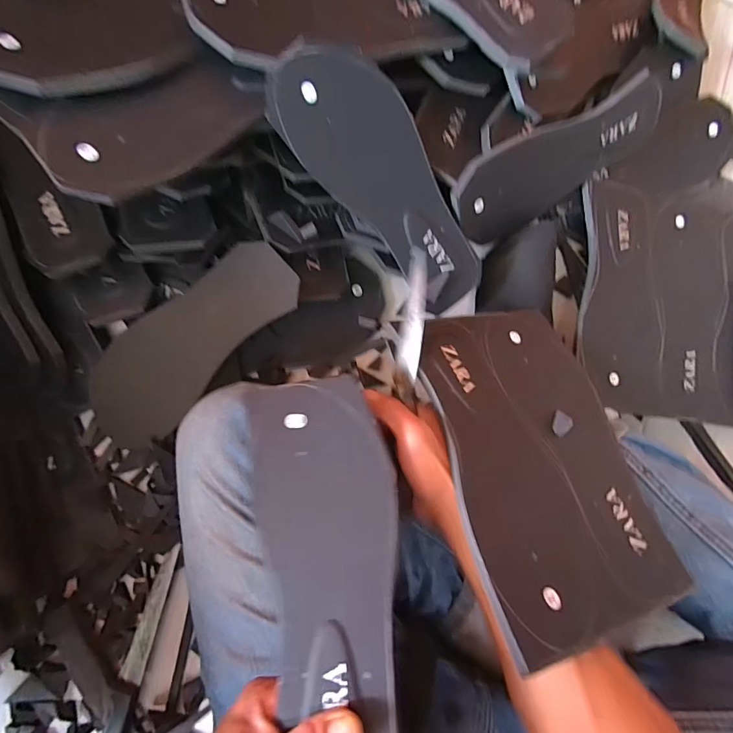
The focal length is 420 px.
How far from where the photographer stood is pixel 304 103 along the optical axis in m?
0.337

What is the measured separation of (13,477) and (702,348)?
737mm

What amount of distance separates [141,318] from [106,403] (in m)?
0.099

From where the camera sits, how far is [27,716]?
1.408 feet

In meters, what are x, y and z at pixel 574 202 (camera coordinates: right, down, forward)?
(0.240, -0.190, 0.480)

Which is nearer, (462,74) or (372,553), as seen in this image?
(372,553)

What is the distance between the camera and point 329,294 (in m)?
0.431

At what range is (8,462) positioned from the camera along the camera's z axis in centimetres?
40.2

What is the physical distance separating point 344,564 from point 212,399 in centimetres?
17.9

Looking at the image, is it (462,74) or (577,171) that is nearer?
(462,74)

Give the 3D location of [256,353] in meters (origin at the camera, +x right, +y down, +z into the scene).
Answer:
(-0.121, -0.014, 0.458)

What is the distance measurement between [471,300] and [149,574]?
1.532 feet

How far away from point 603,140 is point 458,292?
22.6 cm

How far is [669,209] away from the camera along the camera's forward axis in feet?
1.610

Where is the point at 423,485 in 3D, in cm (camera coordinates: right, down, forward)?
(4.1, 8.7, 30.3)

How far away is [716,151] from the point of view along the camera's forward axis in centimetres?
50.7

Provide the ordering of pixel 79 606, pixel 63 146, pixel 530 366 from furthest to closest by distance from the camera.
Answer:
pixel 79 606
pixel 530 366
pixel 63 146

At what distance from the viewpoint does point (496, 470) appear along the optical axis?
1.034 ft

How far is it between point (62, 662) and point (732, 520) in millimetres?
664

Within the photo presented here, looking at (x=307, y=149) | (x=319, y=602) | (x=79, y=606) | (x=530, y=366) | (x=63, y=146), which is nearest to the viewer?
(x=319, y=602)

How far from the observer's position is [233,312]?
0.399 metres

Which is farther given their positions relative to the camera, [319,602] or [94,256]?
[94,256]

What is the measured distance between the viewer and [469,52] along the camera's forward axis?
0.402 metres
